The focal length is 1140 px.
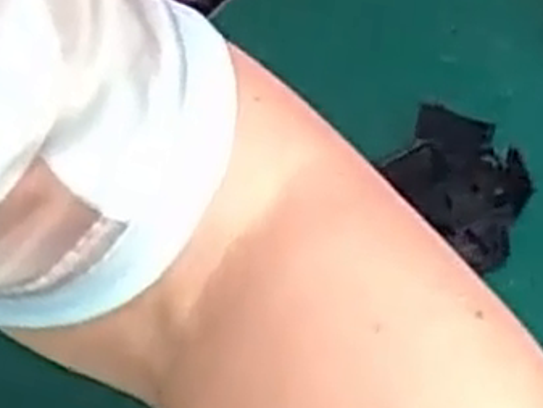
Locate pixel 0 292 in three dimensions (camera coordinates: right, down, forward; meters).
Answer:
(-0.050, 0.016, 0.223)

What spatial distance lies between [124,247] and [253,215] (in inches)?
0.96

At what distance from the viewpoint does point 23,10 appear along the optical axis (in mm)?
202

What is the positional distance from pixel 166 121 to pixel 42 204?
0.028m

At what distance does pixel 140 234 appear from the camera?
0.217 m

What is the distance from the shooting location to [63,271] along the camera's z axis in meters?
0.216

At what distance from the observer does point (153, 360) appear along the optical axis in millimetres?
239

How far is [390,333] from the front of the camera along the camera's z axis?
0.204 metres

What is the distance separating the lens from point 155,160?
0.710 ft

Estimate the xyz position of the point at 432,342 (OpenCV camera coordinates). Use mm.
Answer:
(29, 25, 203)

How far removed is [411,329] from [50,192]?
68mm

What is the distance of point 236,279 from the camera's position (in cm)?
21.3

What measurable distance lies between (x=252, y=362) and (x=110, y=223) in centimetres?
3.6

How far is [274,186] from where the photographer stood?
0.224 metres

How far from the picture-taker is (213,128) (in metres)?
0.224

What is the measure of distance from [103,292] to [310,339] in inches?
1.68

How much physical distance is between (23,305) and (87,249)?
0.022 meters

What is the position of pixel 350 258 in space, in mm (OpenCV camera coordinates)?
(15, 10, 215)
